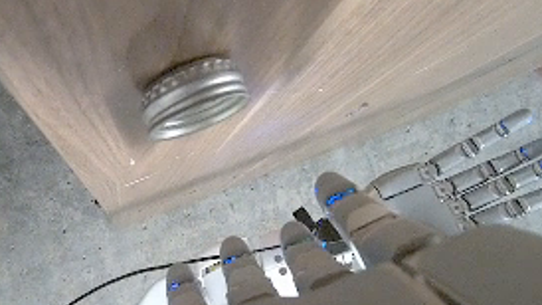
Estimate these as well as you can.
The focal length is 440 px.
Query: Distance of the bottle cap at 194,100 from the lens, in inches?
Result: 5.6 inches
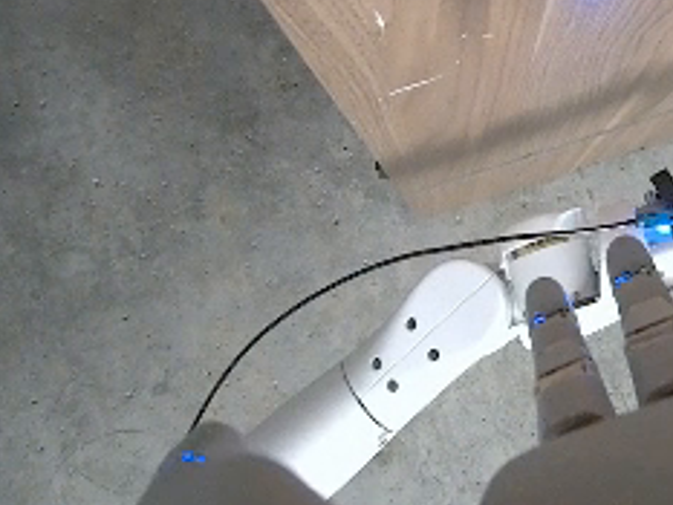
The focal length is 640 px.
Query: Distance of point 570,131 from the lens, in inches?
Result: 22.1 inches
